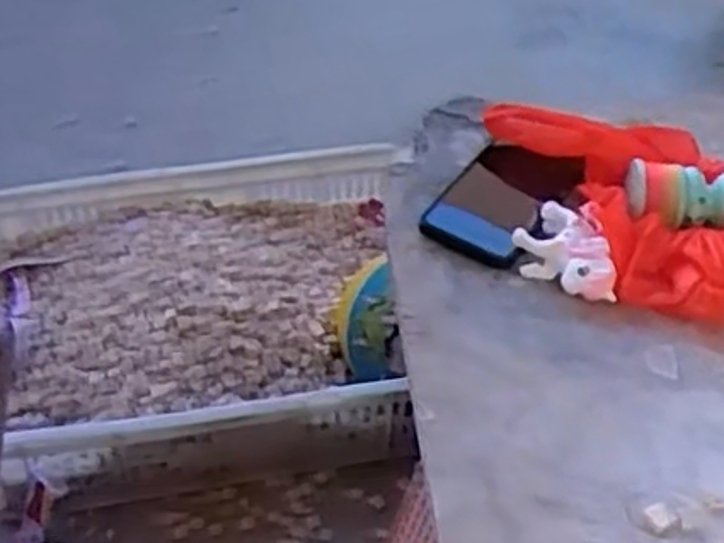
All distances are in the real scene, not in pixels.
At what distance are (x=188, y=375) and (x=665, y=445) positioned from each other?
58.7 centimetres

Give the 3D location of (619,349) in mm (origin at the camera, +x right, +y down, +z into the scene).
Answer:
(185, 56, 746)

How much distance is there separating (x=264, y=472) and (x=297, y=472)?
0.039m

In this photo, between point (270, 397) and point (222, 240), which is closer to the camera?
point (270, 397)

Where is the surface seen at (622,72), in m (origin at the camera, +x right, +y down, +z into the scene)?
(0.474, -0.363, 1.887)

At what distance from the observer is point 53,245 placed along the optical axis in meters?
1.301

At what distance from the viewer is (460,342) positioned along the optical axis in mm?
738

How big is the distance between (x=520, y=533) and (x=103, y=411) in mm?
617

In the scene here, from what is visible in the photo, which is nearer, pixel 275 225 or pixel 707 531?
pixel 707 531

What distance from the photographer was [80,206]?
1.320 m

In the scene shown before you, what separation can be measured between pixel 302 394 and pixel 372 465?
17.8 cm

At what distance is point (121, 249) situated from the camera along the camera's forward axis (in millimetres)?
1285

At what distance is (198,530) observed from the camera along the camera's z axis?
115.6cm

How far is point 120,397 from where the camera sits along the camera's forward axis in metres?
1.119

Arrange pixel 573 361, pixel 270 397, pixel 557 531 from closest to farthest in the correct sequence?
pixel 557 531
pixel 573 361
pixel 270 397

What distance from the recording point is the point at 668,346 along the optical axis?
2.466 feet

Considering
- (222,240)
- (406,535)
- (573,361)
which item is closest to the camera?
(573,361)

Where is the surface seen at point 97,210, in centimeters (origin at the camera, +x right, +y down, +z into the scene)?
(-33.6, -7.8, 132.5)

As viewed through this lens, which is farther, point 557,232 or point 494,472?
point 557,232

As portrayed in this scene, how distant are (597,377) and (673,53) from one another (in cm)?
134.9

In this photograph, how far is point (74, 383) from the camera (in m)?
1.142

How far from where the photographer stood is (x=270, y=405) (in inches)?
44.05

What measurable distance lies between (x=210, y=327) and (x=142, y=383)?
0.096m
